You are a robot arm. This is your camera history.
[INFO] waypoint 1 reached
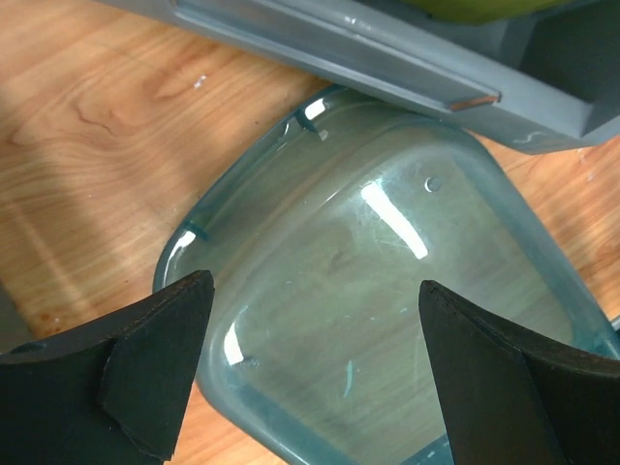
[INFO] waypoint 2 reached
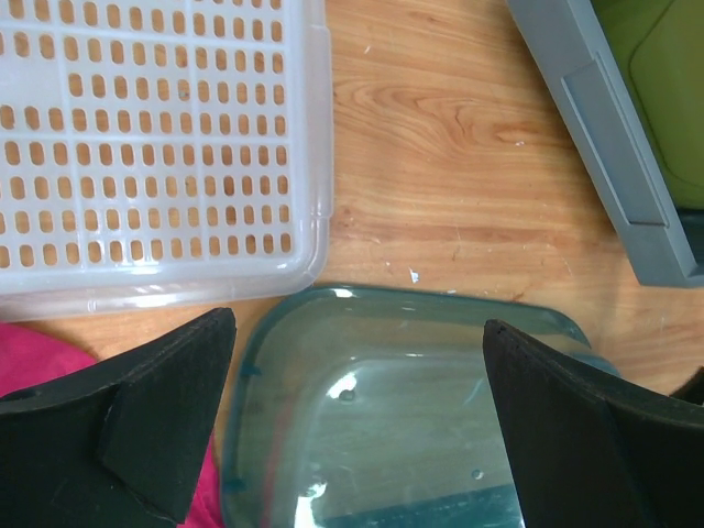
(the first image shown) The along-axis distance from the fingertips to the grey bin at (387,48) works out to 84 millimeters.
